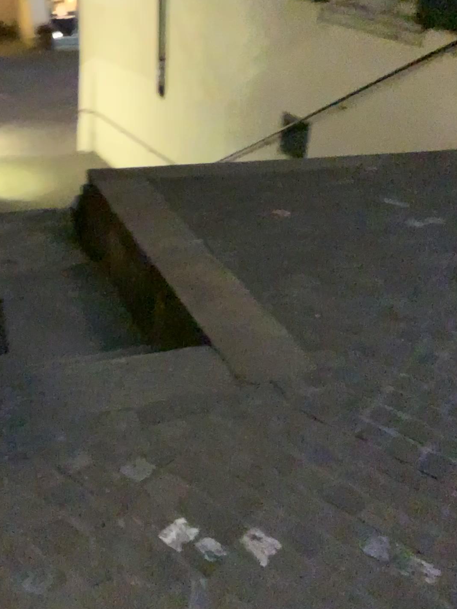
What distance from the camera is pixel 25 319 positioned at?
3631 millimetres

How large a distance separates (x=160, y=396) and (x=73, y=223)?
2.77m

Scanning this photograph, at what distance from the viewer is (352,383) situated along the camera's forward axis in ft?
7.90

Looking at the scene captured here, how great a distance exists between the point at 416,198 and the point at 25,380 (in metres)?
2.86

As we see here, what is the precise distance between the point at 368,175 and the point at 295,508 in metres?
3.28

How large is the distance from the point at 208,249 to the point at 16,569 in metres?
2.07

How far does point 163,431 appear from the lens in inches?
83.6

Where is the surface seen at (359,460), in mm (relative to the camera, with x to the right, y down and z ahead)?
(384, 460, 2049)

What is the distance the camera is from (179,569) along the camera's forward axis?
5.34ft

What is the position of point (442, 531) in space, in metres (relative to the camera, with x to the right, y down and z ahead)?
(0.55, 0.59, 1.82)

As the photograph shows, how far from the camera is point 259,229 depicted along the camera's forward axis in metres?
3.66

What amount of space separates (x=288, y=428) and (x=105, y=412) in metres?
0.59

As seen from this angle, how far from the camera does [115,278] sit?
4.04 metres

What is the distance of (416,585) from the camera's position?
1.65 meters

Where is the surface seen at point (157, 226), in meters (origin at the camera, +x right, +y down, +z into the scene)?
(-0.38, -0.42, 3.64)

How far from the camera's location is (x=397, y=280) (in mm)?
3170

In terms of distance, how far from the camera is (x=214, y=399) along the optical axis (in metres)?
2.29

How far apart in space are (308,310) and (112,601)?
161 centimetres
